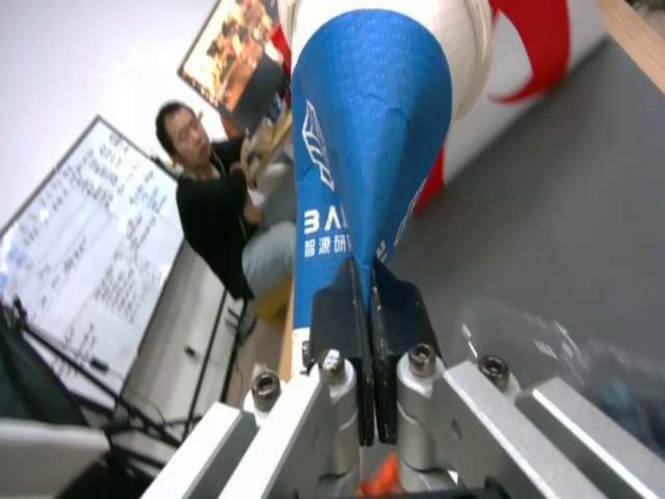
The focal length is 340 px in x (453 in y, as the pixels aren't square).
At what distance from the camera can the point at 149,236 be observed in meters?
2.496

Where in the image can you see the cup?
[367,138]

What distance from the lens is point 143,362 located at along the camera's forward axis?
92.46 inches

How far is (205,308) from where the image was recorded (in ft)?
9.396

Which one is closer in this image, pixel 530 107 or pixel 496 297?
pixel 496 297

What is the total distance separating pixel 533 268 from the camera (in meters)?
0.350

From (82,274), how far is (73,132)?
35.72 inches

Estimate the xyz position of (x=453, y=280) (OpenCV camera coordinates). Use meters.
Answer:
(0.155, 0.027, 0.428)

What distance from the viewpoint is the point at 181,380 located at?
252.2 centimetres

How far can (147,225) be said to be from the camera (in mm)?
2519

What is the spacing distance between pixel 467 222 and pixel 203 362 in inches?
103.81

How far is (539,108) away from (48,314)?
242.3 cm

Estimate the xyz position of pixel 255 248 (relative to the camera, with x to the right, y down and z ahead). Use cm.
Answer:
(-40.4, -1.4, 177.5)

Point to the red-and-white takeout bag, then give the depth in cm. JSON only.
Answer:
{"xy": [540, 55], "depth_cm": 39.4}

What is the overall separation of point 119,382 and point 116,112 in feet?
5.550

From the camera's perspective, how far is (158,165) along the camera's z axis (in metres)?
2.771

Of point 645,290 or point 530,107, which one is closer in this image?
point 645,290

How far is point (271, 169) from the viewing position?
1718 millimetres

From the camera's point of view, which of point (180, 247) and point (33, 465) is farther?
point (180, 247)
